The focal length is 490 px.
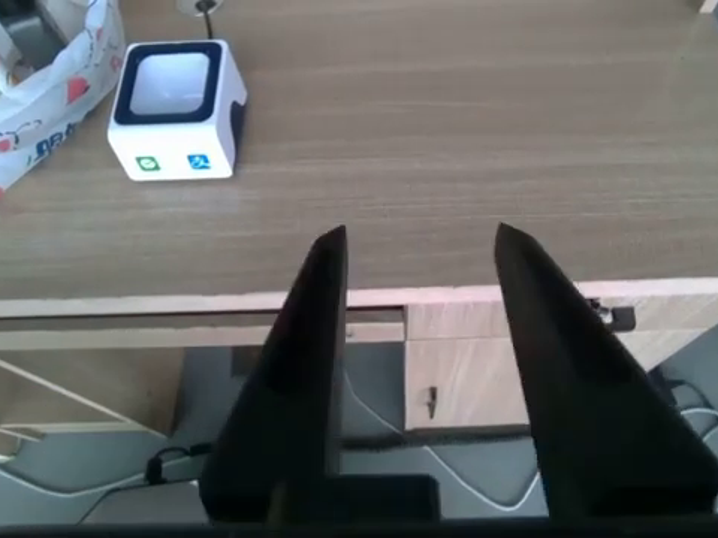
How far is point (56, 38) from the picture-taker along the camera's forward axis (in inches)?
18.01

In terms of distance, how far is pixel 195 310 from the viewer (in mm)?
422

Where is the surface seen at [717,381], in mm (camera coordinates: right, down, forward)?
(780, 246, 1012)

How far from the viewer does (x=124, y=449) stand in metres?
0.988

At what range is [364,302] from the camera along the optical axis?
407 millimetres

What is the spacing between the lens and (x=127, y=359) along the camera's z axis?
35.65 inches

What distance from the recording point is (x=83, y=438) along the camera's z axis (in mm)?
1004

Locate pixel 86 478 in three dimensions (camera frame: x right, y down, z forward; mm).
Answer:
(-536, 413, 964)

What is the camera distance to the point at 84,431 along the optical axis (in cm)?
101.4

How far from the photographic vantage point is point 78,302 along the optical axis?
41.0 centimetres

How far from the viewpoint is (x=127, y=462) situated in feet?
3.194
